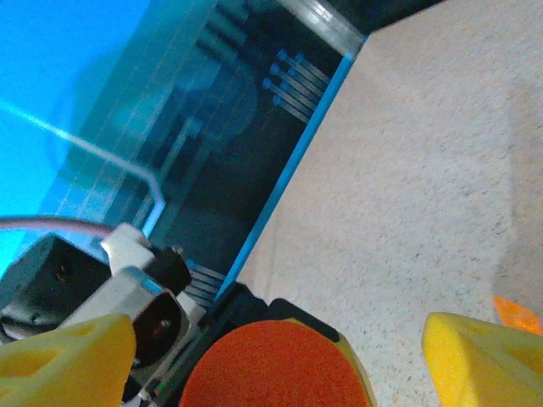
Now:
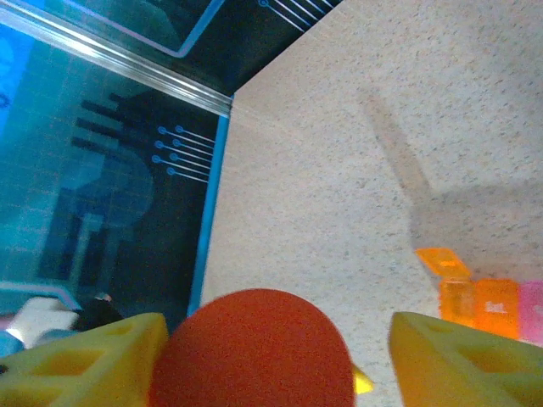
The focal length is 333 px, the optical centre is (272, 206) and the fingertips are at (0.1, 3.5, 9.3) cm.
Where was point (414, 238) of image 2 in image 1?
[499, 275]
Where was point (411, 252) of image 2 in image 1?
[487, 287]
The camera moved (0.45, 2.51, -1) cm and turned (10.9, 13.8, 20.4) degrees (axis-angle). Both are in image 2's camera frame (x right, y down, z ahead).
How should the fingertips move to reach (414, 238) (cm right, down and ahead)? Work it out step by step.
In image 1: (499, 275)
Lens distortion: small
Corrected for the turn = (499, 275) rotated by (-10.9, -13.8, -20.4) degrees = (422, 265)
Shift in y = 265 - 238 = 27 px
Pixels from centre = 265 - 206 = 59 px
Depth = (focal length * move down - pixels from centre * move ahead) / shift = (333 * 2.51 - 59 * (-1)) / 27 = (835.83 - (-59)) / 27 = 894.83 / 27 = 33.1 cm
Right of the camera = (x - centre x) * depth / focal length = (414 - 272) * 33.1 / 333 = 14.1 cm
Down from the camera = (y - centre y) * depth / focal length = (238 - 206) * 33.1 / 333 = 3.2 cm
From the fingertips = (right, down, depth) - fingertips = (14.1, 3.2, 33.1) - (0.1, 3.5, 9.3) = (14.0, -0.3, 23.8) cm
Between the fingers? no
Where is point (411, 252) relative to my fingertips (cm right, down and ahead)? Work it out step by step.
In image 1: (487, 287)
Lens distortion: small
Corrected for the turn = (487, 287) rotated by (-10.9, -13.8, -20.4) degrees = (418, 280)
Shift in y = 280 - 252 = 28 px
Pixels from centre = 280 - 206 = 74 px
Depth = (focal length * move down - pixels from centre * move ahead) / shift = (333 * 2.51 - 74 * (-1)) / 28 = (835.83 - (-74)) / 28 = 909.83 / 28 = 32.5 cm
Right of the camera = (x - centre x) * depth / focal length = (411 - 272) * 32.5 / 333 = 13.6 cm
Down from the camera = (y - centre y) * depth / focal length = (252 - 206) * 32.5 / 333 = 4.5 cm
From the fingertips = (right, down, depth) - fingertips = (13.6, 4.5, 32.5) - (0.1, 3.5, 9.3) = (13.5, 1.0, 23.2) cm
Between the fingers? no
